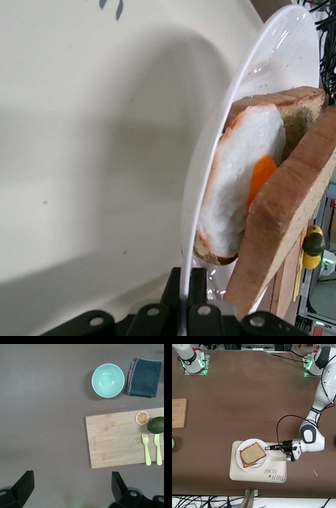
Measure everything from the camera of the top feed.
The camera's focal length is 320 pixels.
Q1. How far does the surface at 7,17 sit from the egg slice seen at 243,178, in cm? Return JSON.
A1. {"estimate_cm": 12.2}

Q2. is the surface at 153,126 nearer to camera compared to the top slice seen at 295,195
Return JSON.
A2. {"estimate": false}

Q3. distance from camera to the egg slice seen at 243,178, in cm? Return JSON.
A3. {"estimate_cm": 16.3}

Q4. Can you tell how far the surface at 93,205 is from the camera, in cm? Return JSON.
A4. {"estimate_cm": 18.0}

Q5. Find the distance between the top slice seen at 295,195 and the surface at 53,316. [cm] Return JSON.
A5. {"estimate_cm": 13.5}

Q6. Who's closer to the camera, the surface at 205,289 or the surface at 129,38? Return JSON.
A6. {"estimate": "surface at 205,289"}

Q7. What distance is the surface at 44,296 from the camera at, in cm? Return JSON.
A7. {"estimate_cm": 16.1}

